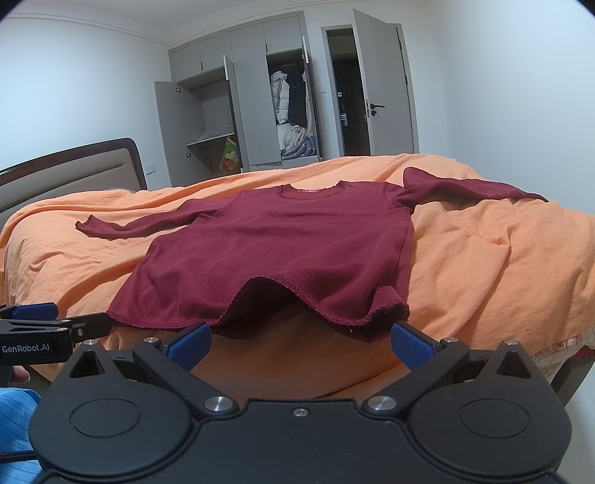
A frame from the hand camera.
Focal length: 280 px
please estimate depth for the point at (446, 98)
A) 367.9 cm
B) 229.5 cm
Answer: B
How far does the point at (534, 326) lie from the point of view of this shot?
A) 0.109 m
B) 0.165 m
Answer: B
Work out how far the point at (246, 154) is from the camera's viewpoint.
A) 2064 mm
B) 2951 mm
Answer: B
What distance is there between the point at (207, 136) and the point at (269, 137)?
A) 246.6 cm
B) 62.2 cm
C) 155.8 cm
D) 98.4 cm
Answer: D
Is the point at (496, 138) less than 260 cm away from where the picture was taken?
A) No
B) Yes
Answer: B
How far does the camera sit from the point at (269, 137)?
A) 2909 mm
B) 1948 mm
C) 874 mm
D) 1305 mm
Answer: A
